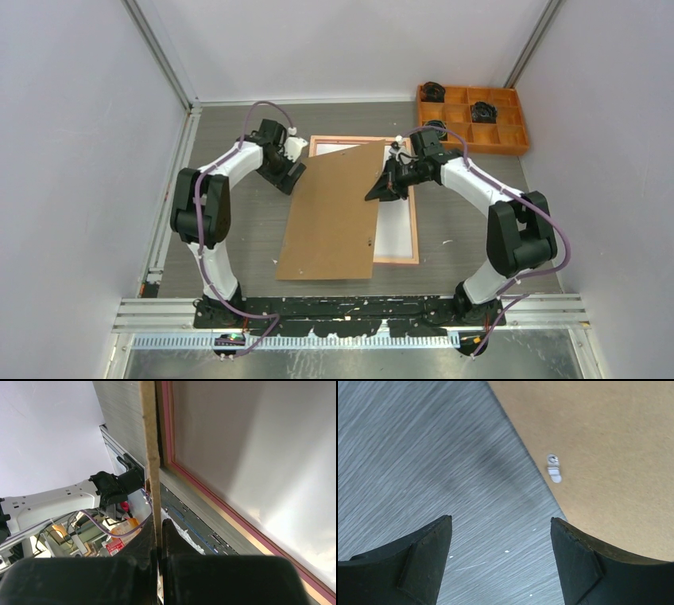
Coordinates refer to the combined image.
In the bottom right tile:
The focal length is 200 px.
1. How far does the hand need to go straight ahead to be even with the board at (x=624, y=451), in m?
approximately 0.036 metres
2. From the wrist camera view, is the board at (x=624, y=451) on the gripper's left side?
no
